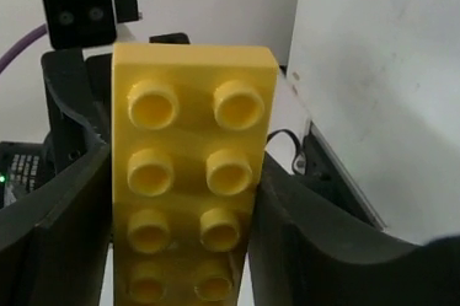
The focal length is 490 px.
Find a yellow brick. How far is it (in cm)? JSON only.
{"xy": [191, 106], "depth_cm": 10.0}
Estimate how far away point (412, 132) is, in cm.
34.9
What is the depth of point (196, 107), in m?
0.100
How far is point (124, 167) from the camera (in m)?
0.106
